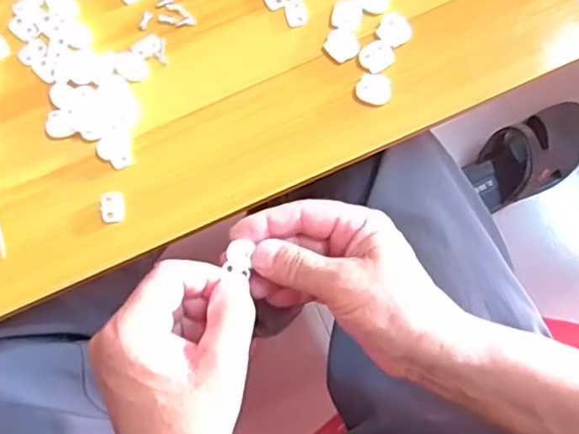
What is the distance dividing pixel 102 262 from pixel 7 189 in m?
0.082

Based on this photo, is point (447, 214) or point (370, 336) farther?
point (447, 214)

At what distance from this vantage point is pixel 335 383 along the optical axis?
19.69 inches

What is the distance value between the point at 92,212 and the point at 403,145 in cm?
23.3

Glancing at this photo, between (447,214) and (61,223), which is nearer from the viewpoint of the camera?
(61,223)

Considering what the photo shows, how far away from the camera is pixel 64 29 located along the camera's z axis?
417 millimetres

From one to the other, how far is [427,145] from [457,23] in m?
0.109

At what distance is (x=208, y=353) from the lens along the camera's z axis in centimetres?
30.9

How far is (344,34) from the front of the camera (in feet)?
1.314

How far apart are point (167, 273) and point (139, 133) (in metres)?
0.116

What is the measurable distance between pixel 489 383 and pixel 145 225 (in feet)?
0.768

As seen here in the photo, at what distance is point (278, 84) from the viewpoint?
15.90 inches

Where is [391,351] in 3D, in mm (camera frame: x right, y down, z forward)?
(56, 73, 323)

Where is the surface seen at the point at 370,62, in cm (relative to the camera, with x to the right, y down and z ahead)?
(5.6, -10.6, 39.7)

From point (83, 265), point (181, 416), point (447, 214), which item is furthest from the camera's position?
point (447, 214)

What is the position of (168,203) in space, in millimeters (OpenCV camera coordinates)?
(-80, -9, 400)

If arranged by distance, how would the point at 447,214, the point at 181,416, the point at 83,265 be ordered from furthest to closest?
the point at 447,214
the point at 83,265
the point at 181,416

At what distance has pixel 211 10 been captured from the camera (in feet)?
1.357

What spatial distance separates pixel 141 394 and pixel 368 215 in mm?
158

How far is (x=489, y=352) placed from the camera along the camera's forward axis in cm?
31.4

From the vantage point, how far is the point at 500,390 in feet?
1.042

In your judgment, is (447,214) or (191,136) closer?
(191,136)

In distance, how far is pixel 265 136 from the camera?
1.306 ft
